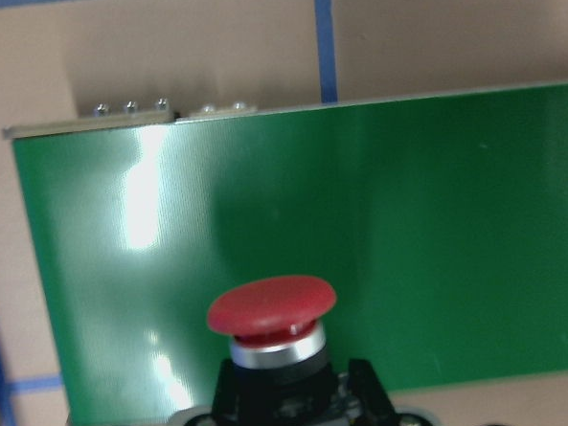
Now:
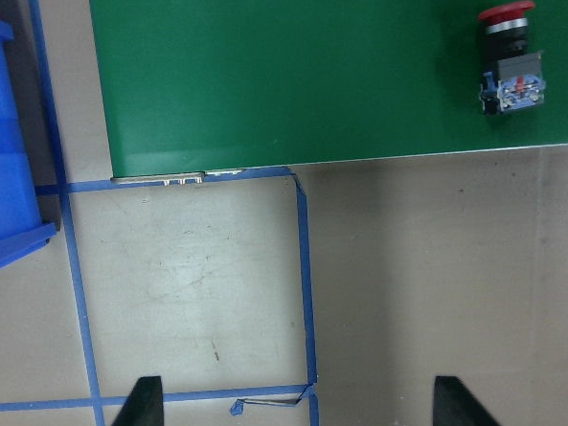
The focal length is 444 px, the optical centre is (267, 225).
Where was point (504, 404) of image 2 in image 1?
out of view
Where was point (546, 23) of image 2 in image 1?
out of view
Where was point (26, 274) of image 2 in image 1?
out of view
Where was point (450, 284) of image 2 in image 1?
out of view
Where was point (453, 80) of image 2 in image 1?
out of view
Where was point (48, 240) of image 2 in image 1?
out of view
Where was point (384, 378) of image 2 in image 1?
out of view
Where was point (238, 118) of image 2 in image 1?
hidden
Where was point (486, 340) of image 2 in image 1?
out of view
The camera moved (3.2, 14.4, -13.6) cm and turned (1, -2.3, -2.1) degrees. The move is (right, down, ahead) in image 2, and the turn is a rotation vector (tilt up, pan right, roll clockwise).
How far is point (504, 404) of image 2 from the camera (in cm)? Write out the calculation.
Match in image 1: out of view, so can't triangulate
Depth ≈ 48.8 cm
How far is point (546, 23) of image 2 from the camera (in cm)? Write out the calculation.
Match in image 1: out of view, so can't triangulate
Depth ≈ 35.0 cm
